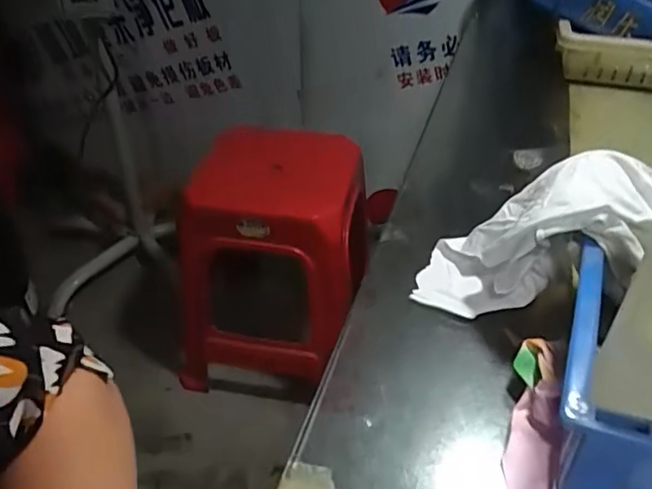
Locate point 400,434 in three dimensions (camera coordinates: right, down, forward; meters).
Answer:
(0.046, 0.116, 0.347)

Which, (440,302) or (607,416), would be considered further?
(440,302)

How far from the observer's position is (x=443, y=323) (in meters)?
0.409

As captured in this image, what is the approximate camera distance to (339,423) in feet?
1.167

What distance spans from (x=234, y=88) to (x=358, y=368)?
1.531 m

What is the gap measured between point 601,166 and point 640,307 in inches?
5.81

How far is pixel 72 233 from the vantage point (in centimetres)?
179.7

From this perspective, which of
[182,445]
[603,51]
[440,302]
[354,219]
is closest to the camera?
[440,302]

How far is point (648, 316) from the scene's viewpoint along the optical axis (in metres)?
0.260

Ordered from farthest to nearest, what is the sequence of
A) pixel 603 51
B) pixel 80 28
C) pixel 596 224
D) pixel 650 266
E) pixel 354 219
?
pixel 80 28
pixel 354 219
pixel 603 51
pixel 596 224
pixel 650 266

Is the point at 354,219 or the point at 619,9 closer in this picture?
the point at 619,9

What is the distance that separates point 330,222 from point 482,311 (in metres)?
0.612

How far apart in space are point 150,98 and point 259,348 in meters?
1.229

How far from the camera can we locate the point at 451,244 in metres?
0.467

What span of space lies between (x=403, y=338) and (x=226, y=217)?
2.336ft

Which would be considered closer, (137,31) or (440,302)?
(440,302)

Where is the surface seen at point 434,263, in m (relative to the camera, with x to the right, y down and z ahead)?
(0.088, 0.016, 0.459)

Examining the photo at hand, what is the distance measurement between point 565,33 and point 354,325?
1.690 feet

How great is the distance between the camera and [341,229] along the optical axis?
1037 mm

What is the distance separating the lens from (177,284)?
5.625 ft

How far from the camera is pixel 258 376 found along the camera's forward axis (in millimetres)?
1275

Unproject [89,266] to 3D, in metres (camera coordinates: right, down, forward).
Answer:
(-0.699, 0.064, 1.704)

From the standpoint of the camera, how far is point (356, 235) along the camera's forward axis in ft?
4.322
